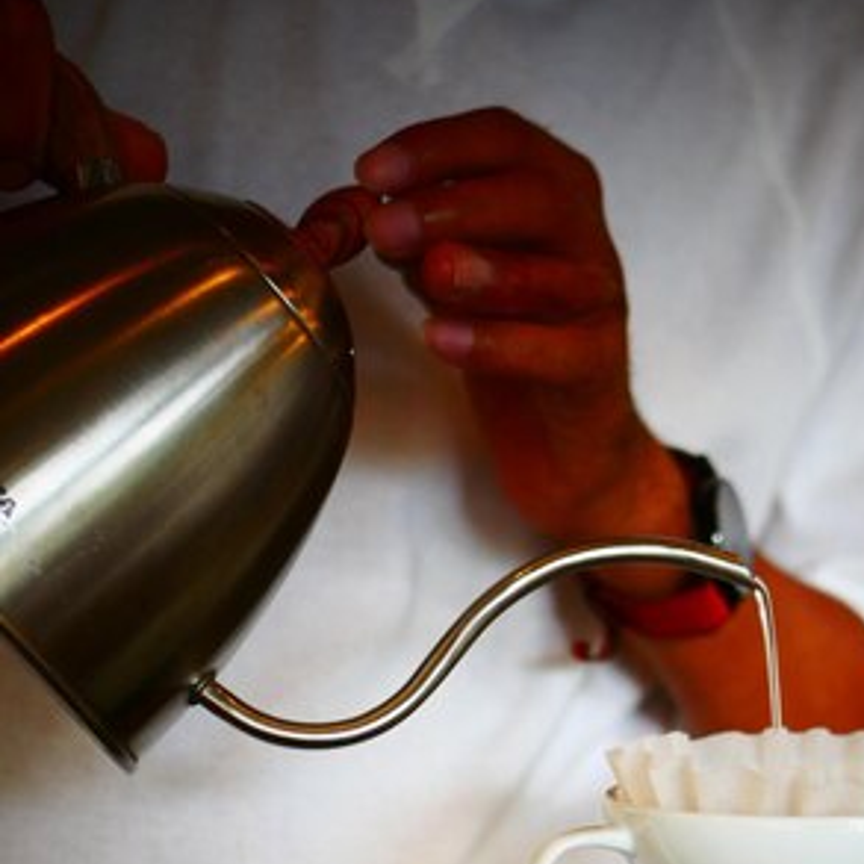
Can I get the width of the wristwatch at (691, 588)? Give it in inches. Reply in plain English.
The span of the wristwatch at (691, 588) from edge to edge is 1.8 inches.
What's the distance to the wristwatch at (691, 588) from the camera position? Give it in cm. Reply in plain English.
Along the camera's viewing axis, the wristwatch at (691, 588) is 98.0 centimeters out.
